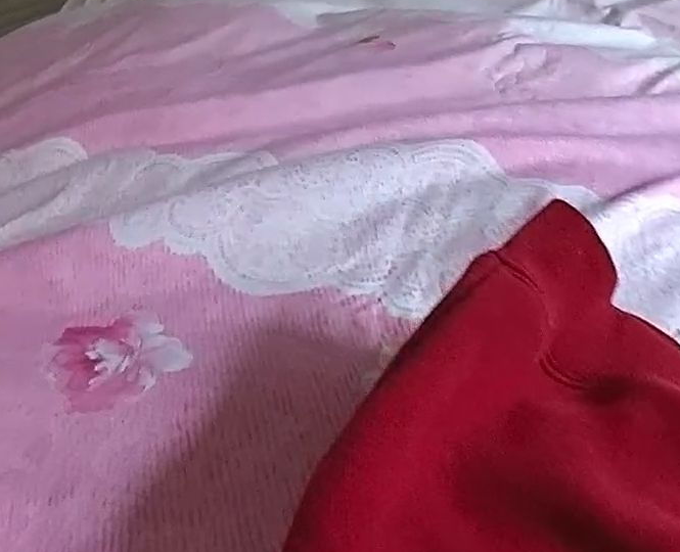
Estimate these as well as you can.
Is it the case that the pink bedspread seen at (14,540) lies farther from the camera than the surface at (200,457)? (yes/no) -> No.
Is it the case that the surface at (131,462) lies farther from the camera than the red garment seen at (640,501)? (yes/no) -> Yes.
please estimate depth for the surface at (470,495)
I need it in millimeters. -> 165 millimeters.
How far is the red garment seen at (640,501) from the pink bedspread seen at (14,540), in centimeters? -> 21 centimeters.
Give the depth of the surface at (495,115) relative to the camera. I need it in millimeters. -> 447 millimeters.
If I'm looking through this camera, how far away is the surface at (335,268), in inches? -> 13 inches.
